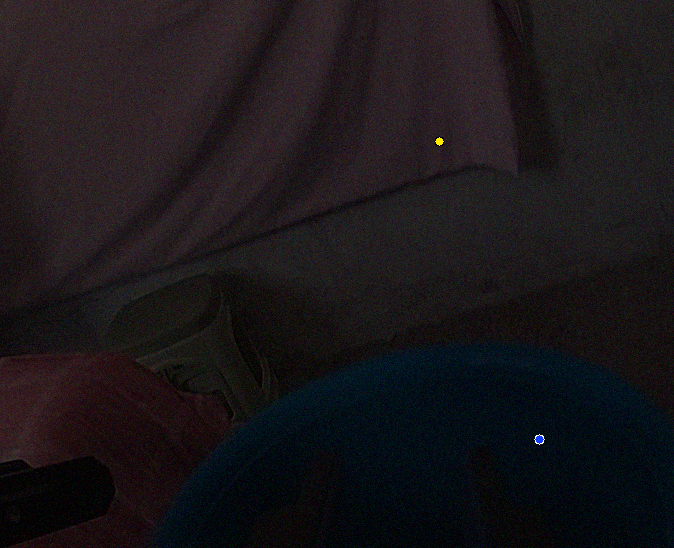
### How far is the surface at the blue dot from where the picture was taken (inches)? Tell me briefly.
11.3 inches, roughly.

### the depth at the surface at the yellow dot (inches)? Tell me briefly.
Roughly 40.8 inches from the viewpoint.

